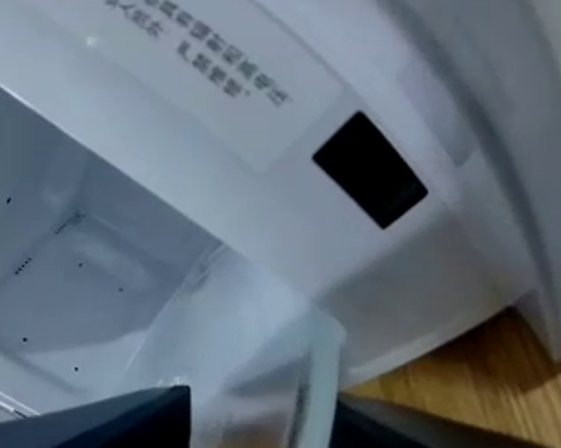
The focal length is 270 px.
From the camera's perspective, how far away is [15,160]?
0.17m

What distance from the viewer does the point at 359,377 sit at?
9.2 cm

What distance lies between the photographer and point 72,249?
0.977 ft

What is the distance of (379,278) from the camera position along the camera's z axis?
6.6 centimetres

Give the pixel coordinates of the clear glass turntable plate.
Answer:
(256,437)

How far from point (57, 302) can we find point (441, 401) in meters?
0.35

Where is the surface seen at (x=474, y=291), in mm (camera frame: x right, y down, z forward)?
(54, 17, 68)

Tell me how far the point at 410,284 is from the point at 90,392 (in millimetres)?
305

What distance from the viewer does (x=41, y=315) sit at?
22.1 centimetres

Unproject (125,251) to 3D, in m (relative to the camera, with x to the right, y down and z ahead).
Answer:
(-0.219, 0.036, 0.351)

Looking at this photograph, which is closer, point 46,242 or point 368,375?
point 368,375

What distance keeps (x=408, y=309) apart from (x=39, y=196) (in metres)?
0.33

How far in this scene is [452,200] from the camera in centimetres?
5.5

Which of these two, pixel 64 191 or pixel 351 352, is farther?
pixel 64 191

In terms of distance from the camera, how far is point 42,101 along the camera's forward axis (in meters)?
0.04

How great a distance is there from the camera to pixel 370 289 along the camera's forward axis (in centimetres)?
6.8

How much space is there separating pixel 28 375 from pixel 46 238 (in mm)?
167

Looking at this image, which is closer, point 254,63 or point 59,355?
point 254,63
